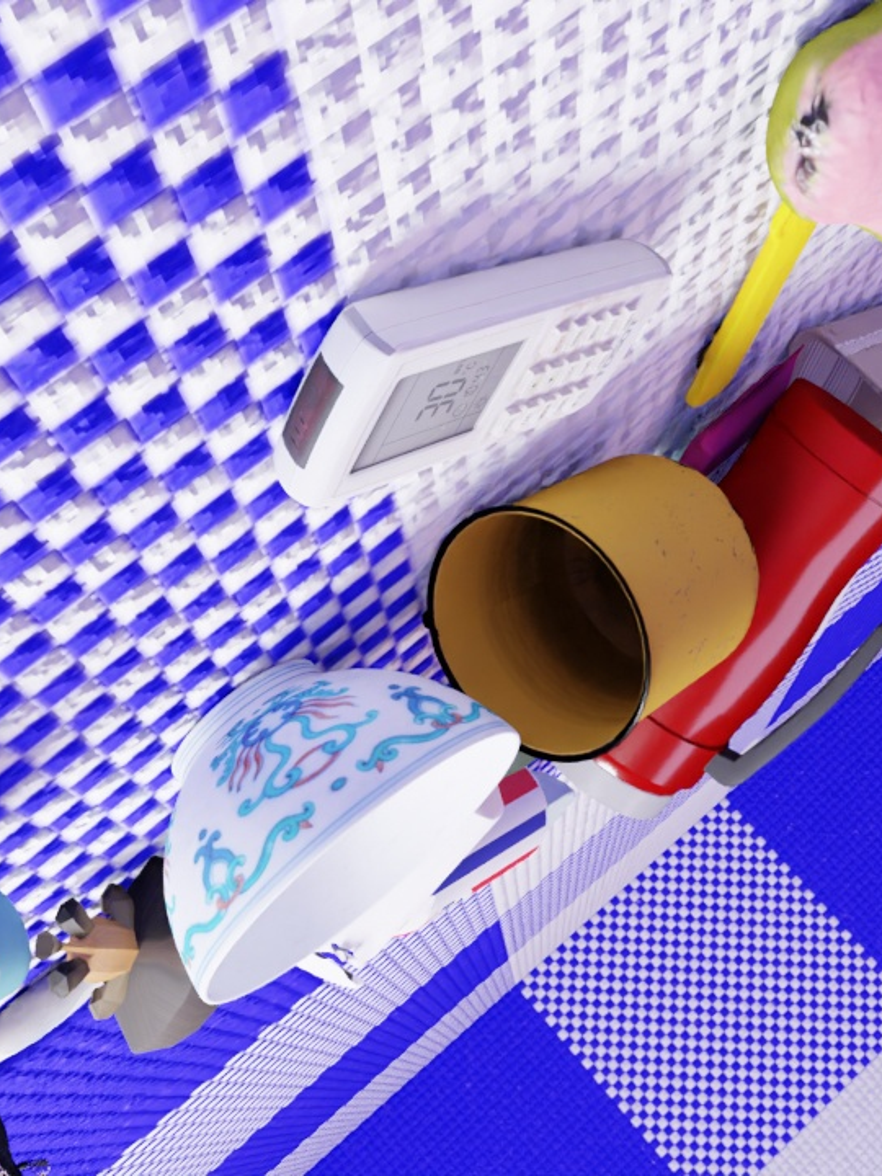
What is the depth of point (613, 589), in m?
0.548
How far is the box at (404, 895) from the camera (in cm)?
65.8
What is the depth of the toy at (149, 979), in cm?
58.4
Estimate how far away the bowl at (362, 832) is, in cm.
54.8
